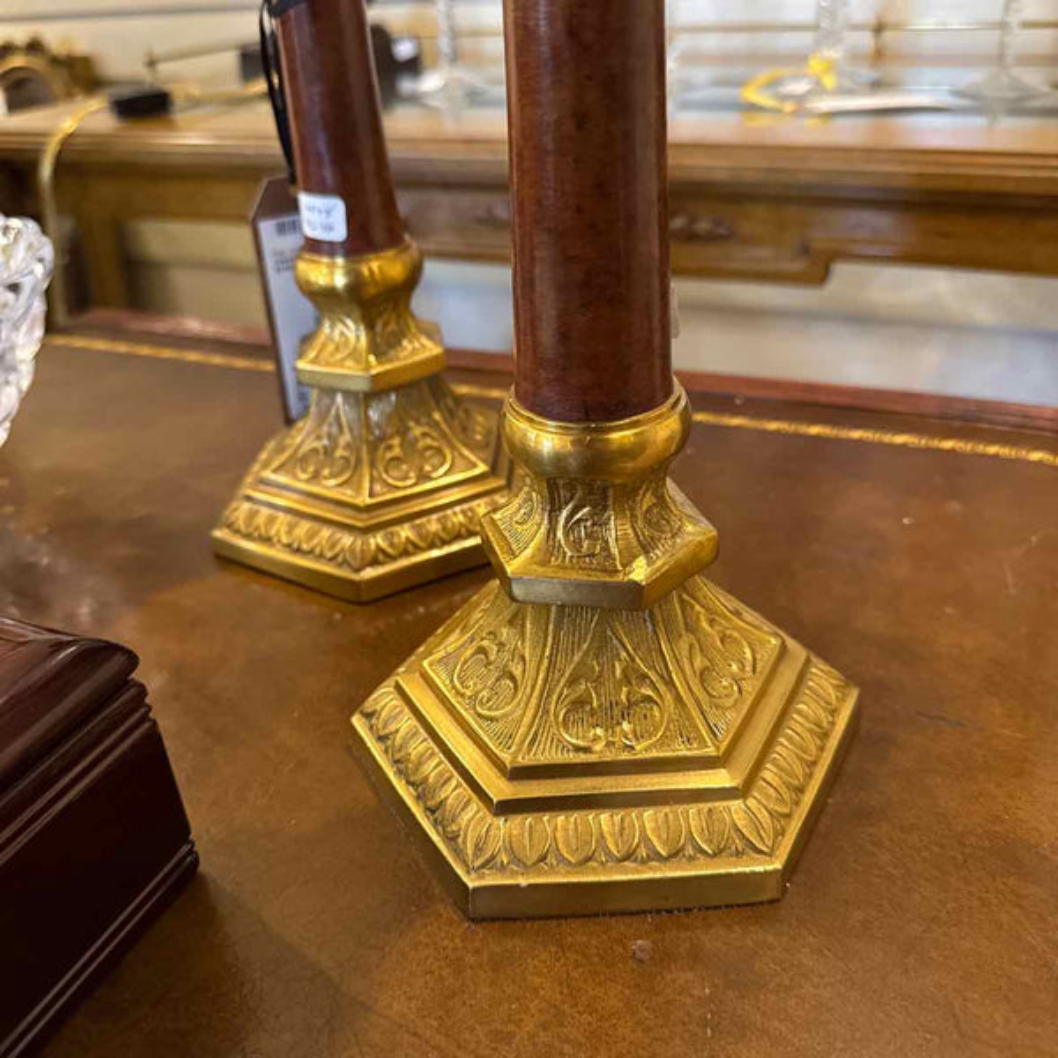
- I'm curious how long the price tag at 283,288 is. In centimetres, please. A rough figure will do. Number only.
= 9
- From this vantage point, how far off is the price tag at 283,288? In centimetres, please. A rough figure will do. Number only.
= 60
